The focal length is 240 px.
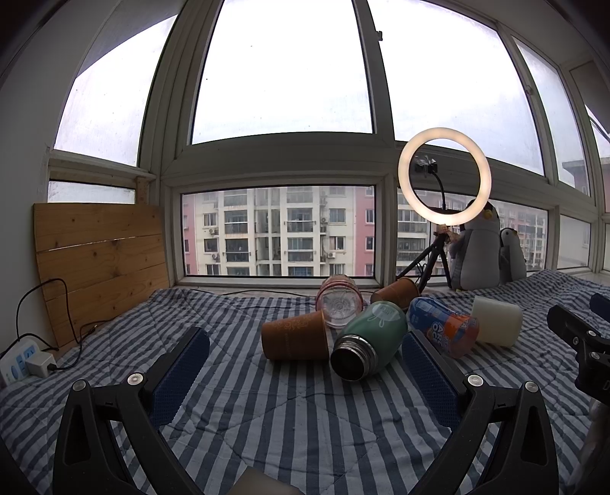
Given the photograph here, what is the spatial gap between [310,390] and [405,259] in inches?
22.45

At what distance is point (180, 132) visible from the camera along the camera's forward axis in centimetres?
61.5

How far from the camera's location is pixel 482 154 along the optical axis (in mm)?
396

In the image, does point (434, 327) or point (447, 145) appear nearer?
point (434, 327)

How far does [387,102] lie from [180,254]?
84.0cm

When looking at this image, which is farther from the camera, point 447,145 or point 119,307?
point 447,145

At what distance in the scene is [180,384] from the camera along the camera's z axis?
0.242 feet

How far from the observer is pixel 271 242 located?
735mm

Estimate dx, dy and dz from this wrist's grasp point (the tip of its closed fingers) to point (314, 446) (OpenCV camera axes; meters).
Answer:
(0.008, 0.129, 0.027)

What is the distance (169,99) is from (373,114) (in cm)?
69.9

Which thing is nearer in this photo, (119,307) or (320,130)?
(119,307)

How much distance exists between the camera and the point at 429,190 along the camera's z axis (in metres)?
0.586

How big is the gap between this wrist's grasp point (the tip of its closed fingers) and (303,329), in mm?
166

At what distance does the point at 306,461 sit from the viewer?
14.1 centimetres

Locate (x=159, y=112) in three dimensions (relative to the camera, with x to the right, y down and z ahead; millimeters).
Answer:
(-502, -505, 571)

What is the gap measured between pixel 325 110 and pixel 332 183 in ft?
0.780

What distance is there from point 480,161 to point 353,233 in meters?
0.436

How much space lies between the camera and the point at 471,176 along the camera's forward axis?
1.850 feet

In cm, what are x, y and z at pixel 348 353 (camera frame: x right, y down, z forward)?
(4.7, 10.3, 24.3)

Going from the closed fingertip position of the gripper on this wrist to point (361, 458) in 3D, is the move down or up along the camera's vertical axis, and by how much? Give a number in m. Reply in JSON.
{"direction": "down", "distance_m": 0.132}

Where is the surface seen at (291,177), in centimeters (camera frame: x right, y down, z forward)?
(-4.2, -23.7, 64.4)

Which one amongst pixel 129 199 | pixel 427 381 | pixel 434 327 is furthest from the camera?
pixel 129 199

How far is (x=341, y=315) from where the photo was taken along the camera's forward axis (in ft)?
1.325

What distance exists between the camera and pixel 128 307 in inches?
18.35

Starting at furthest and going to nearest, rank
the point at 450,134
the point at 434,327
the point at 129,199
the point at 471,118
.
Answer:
the point at 471,118 > the point at 129,199 > the point at 450,134 > the point at 434,327

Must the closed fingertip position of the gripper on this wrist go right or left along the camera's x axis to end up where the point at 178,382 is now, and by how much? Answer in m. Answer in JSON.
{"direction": "left", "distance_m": 0.050}

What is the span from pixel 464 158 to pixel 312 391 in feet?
2.450
